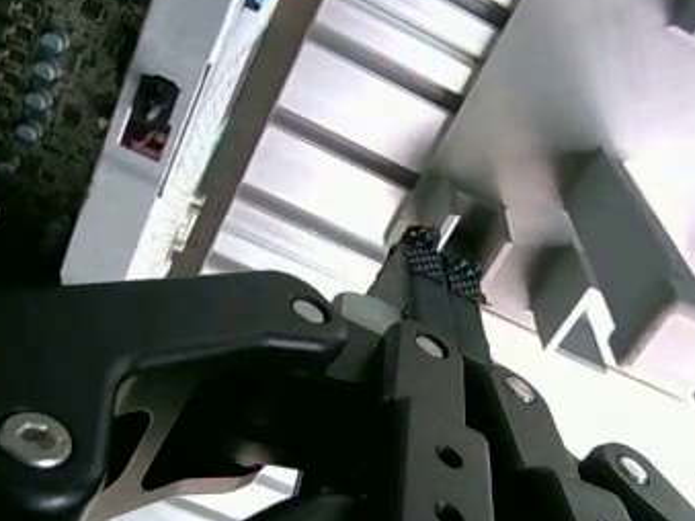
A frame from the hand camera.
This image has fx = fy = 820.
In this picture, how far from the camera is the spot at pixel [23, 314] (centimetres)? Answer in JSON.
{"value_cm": 8.6}
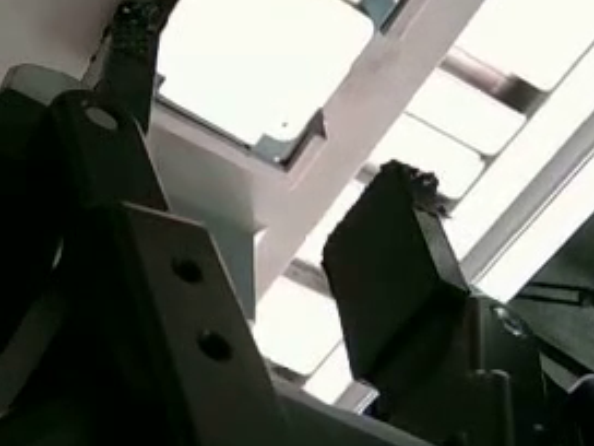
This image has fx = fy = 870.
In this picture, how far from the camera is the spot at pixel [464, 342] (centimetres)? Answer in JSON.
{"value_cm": 11.8}
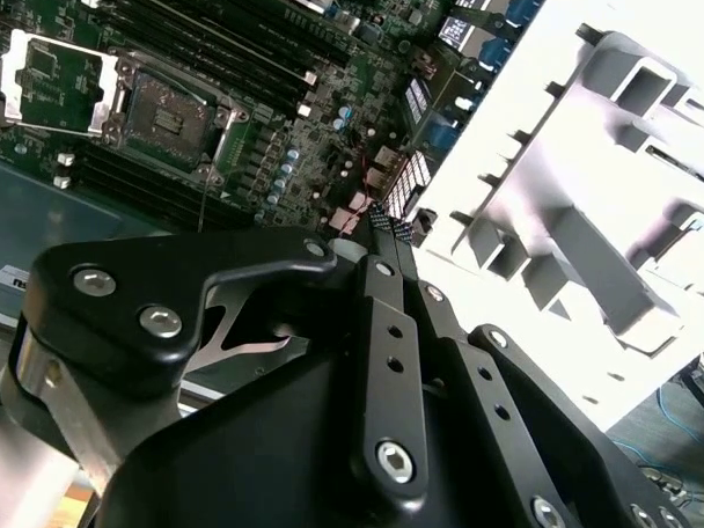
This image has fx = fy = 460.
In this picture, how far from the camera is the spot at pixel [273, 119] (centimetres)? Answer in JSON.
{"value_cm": 33.3}
